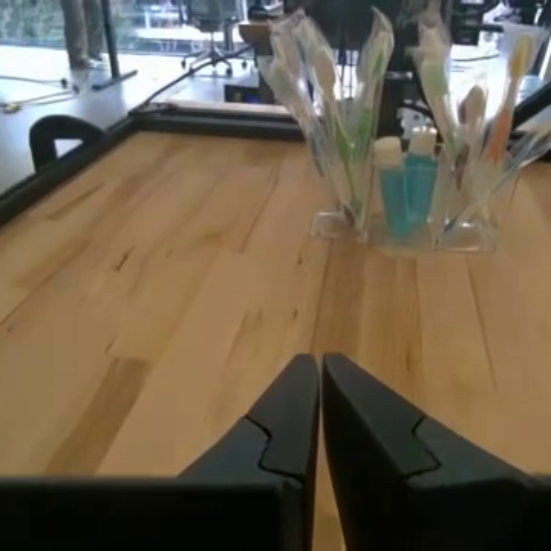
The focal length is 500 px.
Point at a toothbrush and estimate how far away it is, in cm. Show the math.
Pixel: (521, 60)
Edges: (493, 164), (527, 34)
Apparent span = √((527 - 493)² + (164 - 34)²) = 134 px
Real span ≈ 10.2 cm
Distance = focal length · real span / apparent span = 500 · 10.2 / 134 = 38.1 cm
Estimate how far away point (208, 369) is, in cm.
32.6
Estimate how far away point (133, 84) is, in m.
4.115
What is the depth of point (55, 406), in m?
0.298
